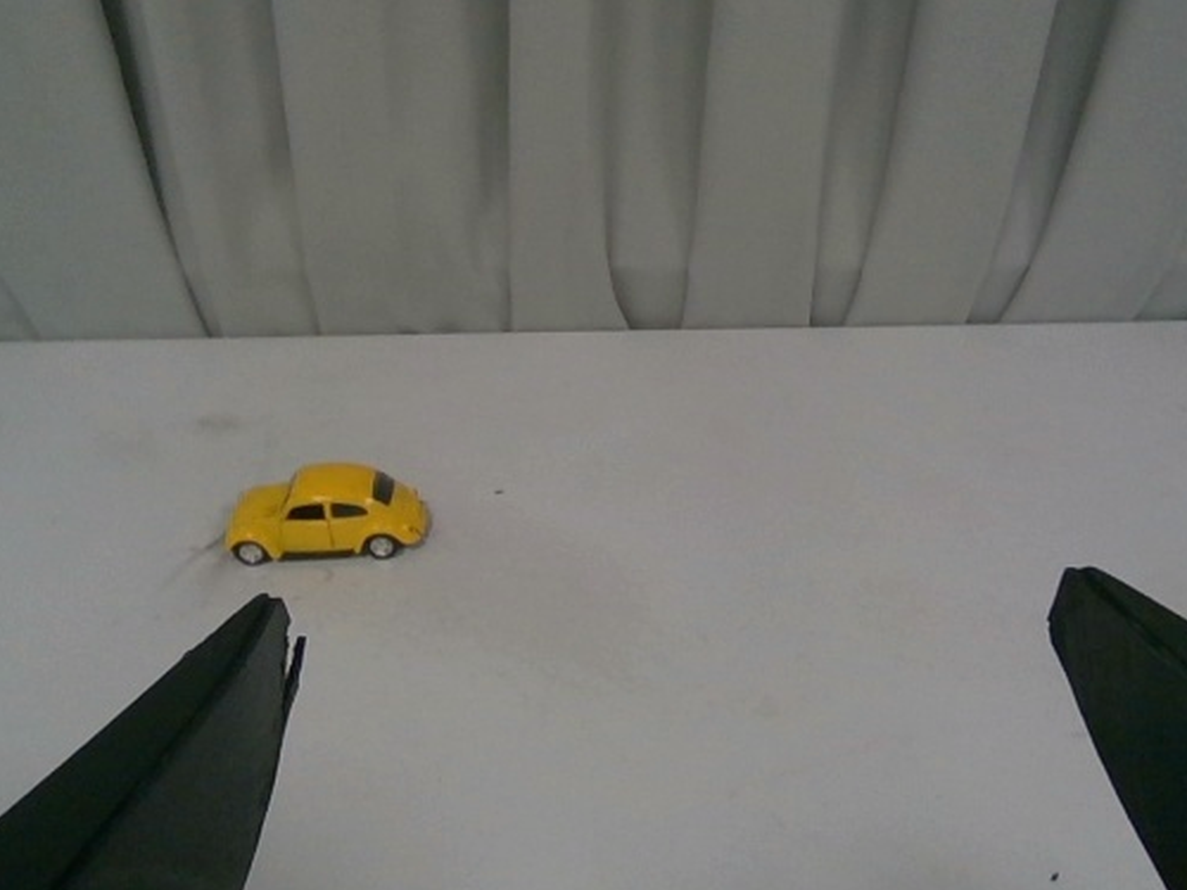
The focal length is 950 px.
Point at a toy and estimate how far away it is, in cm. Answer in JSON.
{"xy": [335, 509], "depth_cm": 46.4}
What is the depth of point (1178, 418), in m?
0.627
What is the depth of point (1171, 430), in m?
0.617
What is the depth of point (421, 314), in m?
0.658
